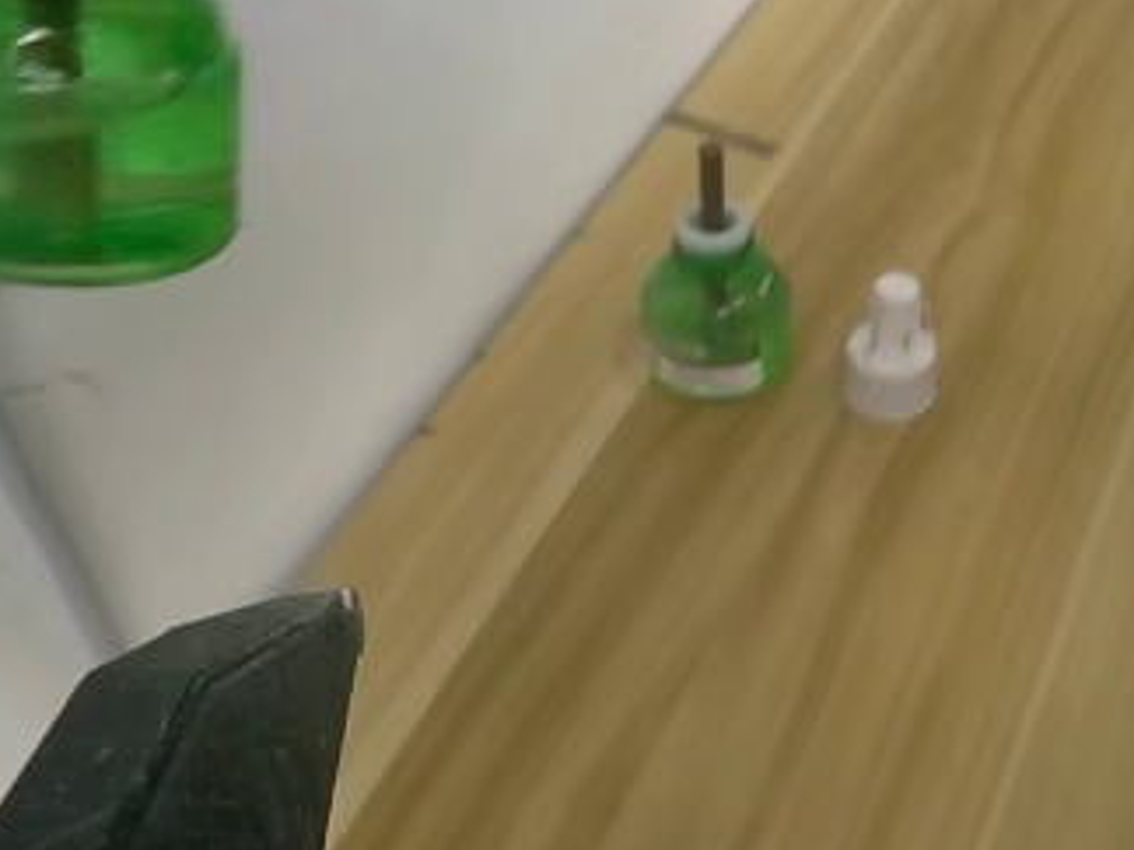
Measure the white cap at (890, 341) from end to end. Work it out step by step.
Actual size ≈ 4.4 cm
Endpoints: (890, 271), (890, 421)
Size in pixels = 421 − 271 = 150 px
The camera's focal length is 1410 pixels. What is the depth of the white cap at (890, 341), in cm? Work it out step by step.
Distance from the camera = focal length × actual size ÷ size in pixels = 1410 × 4.4 ÷ 150 = 41.4 cm
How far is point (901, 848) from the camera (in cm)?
32.2
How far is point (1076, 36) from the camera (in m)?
0.55
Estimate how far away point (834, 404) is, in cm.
42.2
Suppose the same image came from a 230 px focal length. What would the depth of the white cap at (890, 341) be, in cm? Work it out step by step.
Distance from the camera = focal length × actual size ÷ size in pixels = 230 × 4.4 ÷ 150 = 6.7 cm
